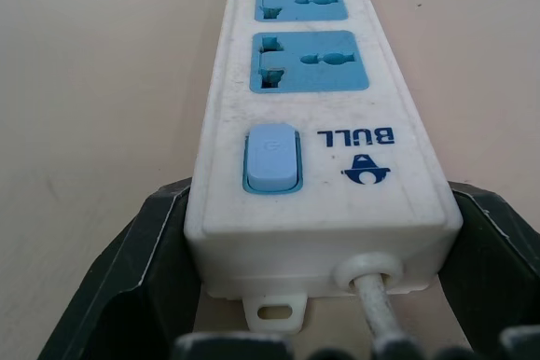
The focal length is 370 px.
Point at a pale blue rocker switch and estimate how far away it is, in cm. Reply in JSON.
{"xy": [271, 157], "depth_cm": 7.8}
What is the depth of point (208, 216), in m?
0.070
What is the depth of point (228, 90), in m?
0.098
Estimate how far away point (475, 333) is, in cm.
7.1
